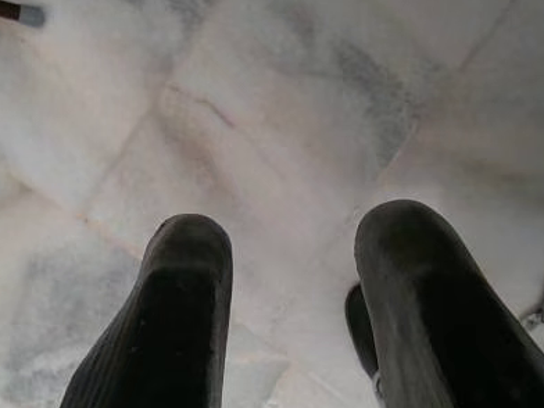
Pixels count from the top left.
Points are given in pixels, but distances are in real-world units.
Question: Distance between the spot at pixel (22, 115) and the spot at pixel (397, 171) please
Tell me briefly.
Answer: Best guess: 46.1 centimeters.

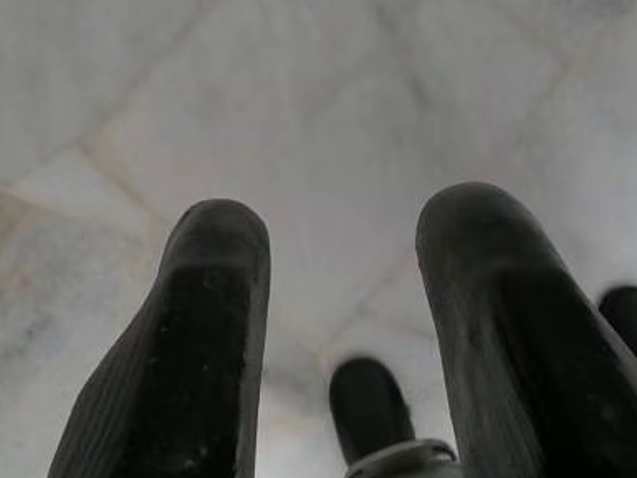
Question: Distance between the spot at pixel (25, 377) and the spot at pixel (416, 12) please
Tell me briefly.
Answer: Best guess: 52.2 centimeters.

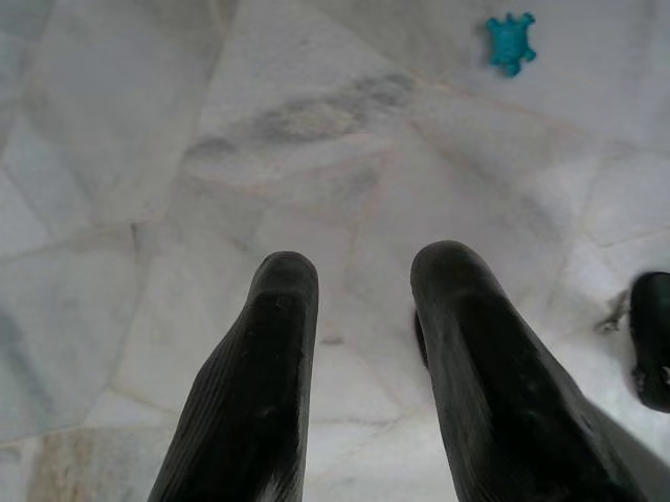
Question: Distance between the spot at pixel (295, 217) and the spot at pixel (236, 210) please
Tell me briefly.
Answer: Best guess: 9.8 centimeters.

